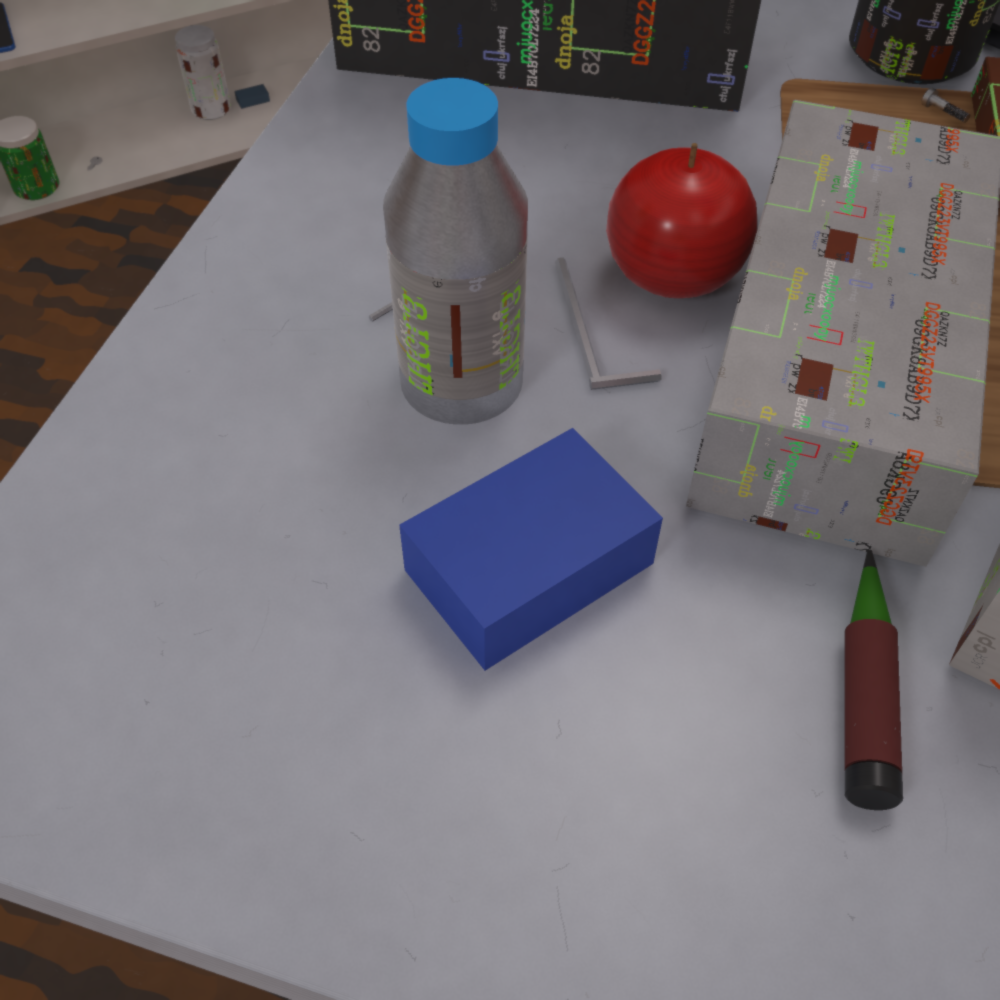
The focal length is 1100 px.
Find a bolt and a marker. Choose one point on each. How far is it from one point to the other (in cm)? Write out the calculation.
Bolt: pixel (943, 105), depth ~ 57.1 cm
Marker: pixel (872, 699), depth ~ 35.6 cm
Offset in the image plane ~ 29.1 cm
Depth offset = 57.1 - 35.6 = 21.5 cm
Straight-line distance = sqrt(offset in the image plane**2 + depth offset**2) = sqrt(29.1**2 + 21.5**2) = 36.2 cm
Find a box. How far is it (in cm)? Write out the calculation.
Position in the image: (859, 337)
Opposite edges: (740, 296), (986, 357)
Span in pixels = sqrt((986 - 740)**2 + (357 - 296)**2) = 253 px
Real span ~ 8.9 cm
Depth = focal length * real span / span in pixels = 1100 * 8.9 / 253 = 38.7 cm
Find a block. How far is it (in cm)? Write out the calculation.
Position in the image: (529, 546)
Opposite edges: (432, 604), (625, 481)
Span in pixels = sqrt((625 - 432)**2 + (604 - 481)**2) = 229 px
Real span ~ 8.2 cm
Depth = focal length * real span / span in pixels = 1100 * 8.2 / 229 = 39.4 cm
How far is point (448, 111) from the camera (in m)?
0.36
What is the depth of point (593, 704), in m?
0.37
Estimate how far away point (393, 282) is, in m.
0.41
